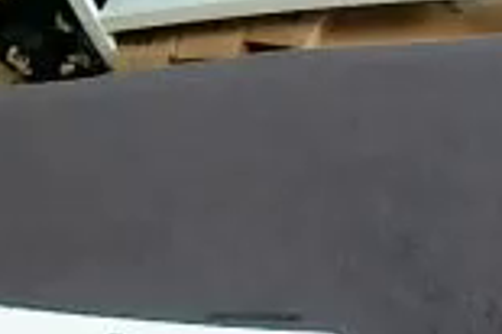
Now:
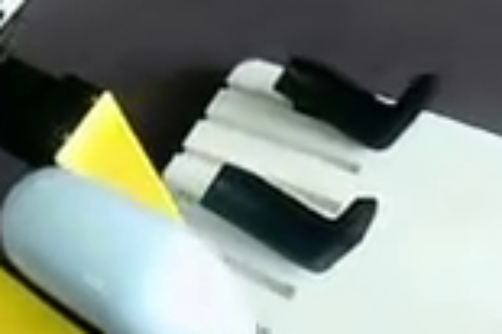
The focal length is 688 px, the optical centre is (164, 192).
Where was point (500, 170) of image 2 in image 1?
out of view
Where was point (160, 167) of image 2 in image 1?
out of view
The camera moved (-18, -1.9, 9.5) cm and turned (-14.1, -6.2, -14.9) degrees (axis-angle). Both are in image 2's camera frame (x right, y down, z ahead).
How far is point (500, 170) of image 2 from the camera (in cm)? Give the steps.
Match in image 1: out of view, so can't triangulate
Depth ≈ 25.6 cm
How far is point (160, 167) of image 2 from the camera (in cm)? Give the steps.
Match in image 1: out of view, so can't triangulate
Depth ≈ 31.8 cm
